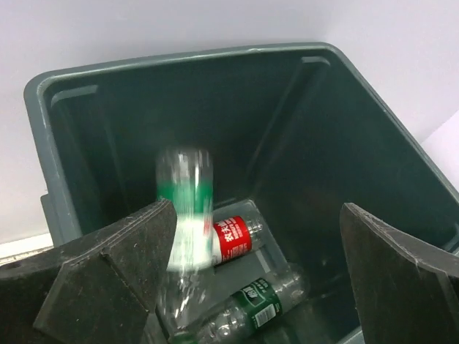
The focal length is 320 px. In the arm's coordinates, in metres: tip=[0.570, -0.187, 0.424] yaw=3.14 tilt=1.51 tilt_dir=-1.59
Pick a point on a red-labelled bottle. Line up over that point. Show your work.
Red-labelled bottle: at (233, 238)
Spot straight below the gripper: (187, 329)
Error right in the picture ~ 0.057 m
Error up in the picture ~ 0.144 m
Picture right, in the arm's axes = (cos(yaw), sin(yaw)) = (cos(3.14), sin(3.14)) = (-1.000, 0.002)
Picture up, in the arm's axes = (-sin(yaw), cos(yaw)) = (-0.002, -1.000)
Move = error right * picture right + error up * picture up = 0.057 * (-1.000, 0.002) + 0.144 * (-0.002, -1.000) = (-0.057, -0.144) m
Target = tip + move = (0.570, -0.187) + (-0.057, -0.144) = (0.513, -0.331) m
Length of the move = sqrt((-0.057)**2 + (-0.144)**2) = 0.155 m
Lined up before the move (within 0.02 m)? 0.155 >= 0.02, so no
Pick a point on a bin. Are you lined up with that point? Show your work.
Bin: at (171, 60)
Spot straight below the gripper: (187, 329)
Error right in the picture ~ -0.067 m
Error up in the picture ~ 0.175 m
Picture right, in the arm's axes = (cos(yaw), sin(yaw)) = (cos(3.14), sin(3.14)) = (-1.000, 0.002)
Picture up, in the arm's axes = (-sin(yaw), cos(yaw)) = (-0.002, -1.000)
Move = error right * picture right + error up * picture up = -0.067 * (-1.000, 0.002) + 0.175 * (-0.002, -1.000) = (0.067, -0.175) m
Target = tip + move = (0.570, -0.187) + (0.067, -0.175) = (0.637, -0.362) m
Length of the move = sqrt(0.067**2 + (-0.175)**2) = 0.187 m
Lined up (within 0.02 m)? 0.187 >= 0.02, so no
